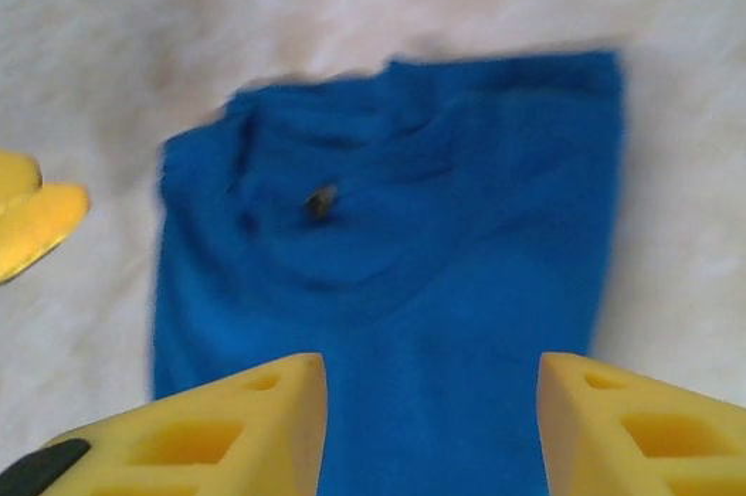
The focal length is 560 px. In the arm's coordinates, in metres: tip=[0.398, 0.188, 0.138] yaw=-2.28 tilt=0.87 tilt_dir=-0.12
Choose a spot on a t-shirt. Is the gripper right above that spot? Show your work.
T-shirt: at (400, 237)
Spot straight below the gripper: (629, 340)
Offset right in the image ≈ -0.083 m
Offset up in the image ≈ 0.041 m
Image right, in the arm's axes = (cos(yaw), sin(yaw)) = (cos(-2.28), sin(-2.28)) = (-0.651, -0.759)
Image up, in the arm's axes = (-sin(yaw), cos(yaw)) = (0.759, -0.651)
Move = offset right · image right + offset up · image up = -0.083 · (-0.651, -0.759) + 0.041 · (0.759, -0.651) = (0.085, 0.036) m
Goal = tip + move = (0.398, 0.188) + (0.085, 0.036) = (0.483, 0.224) m
Length of the move = √(0.085² + 0.036²) = 0.092 m
Lined up (within 0.02 m)? 0.092 ≥ 0.02, so no
